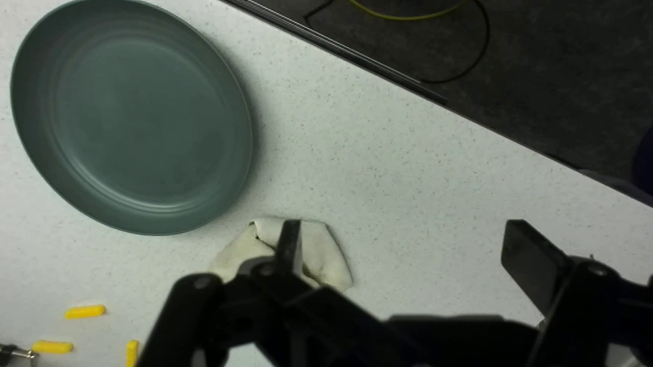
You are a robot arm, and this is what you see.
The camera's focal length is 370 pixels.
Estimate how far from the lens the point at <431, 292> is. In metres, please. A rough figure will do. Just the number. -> 0.48
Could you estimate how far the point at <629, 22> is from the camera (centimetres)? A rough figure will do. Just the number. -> 113
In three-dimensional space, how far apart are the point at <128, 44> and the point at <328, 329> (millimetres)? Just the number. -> 402
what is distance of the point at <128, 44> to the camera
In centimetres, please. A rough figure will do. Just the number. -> 38
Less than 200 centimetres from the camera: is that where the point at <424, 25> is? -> Yes.
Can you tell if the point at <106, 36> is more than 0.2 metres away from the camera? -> Yes.
